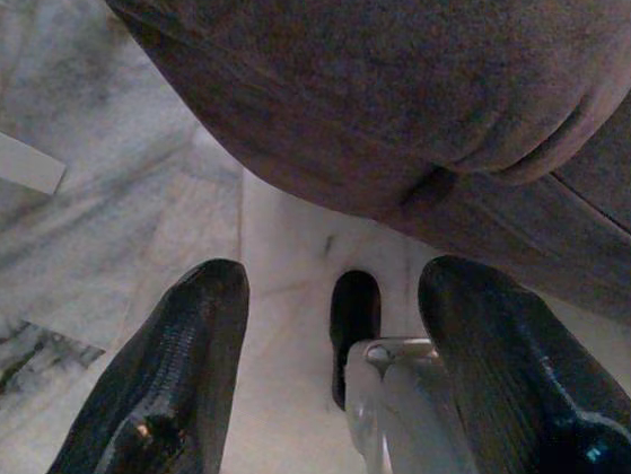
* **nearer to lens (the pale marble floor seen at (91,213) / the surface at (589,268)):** the surface at (589,268)
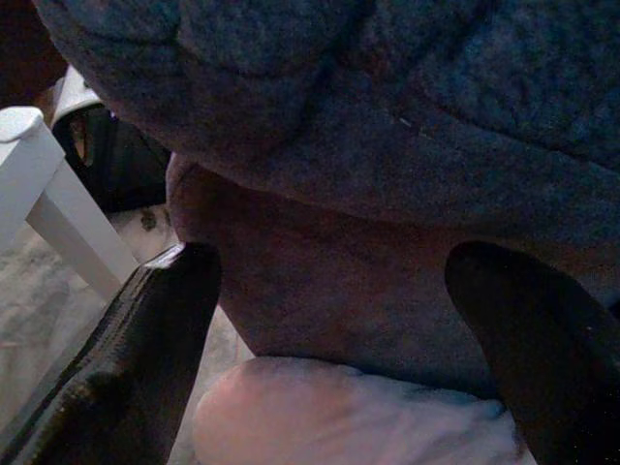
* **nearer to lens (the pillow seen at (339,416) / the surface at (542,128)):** the surface at (542,128)
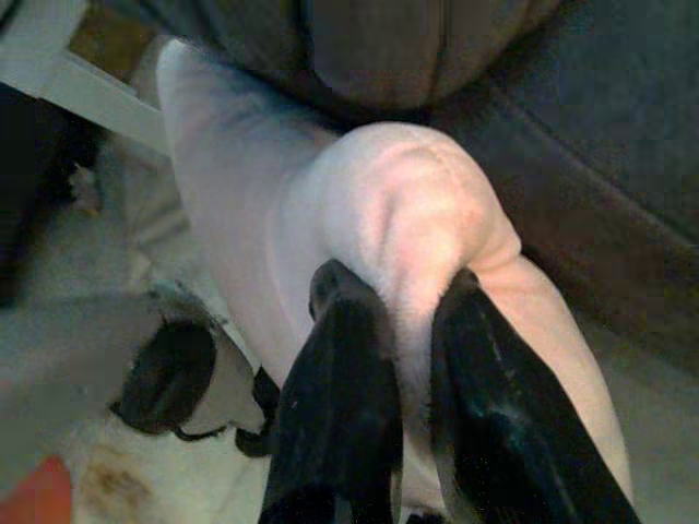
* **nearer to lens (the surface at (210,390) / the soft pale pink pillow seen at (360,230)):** the soft pale pink pillow seen at (360,230)
